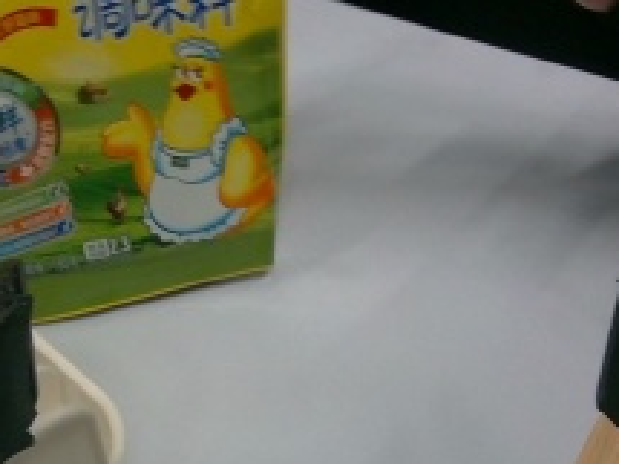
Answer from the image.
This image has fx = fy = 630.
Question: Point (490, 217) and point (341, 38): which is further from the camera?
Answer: point (341, 38)

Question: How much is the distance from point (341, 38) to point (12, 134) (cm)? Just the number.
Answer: 38.0

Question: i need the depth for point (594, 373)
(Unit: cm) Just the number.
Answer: 26.1

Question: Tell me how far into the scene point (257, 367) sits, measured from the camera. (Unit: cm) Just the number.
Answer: 24.2

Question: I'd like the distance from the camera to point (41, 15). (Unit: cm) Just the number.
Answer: 20.4

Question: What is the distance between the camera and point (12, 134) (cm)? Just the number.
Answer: 21.4

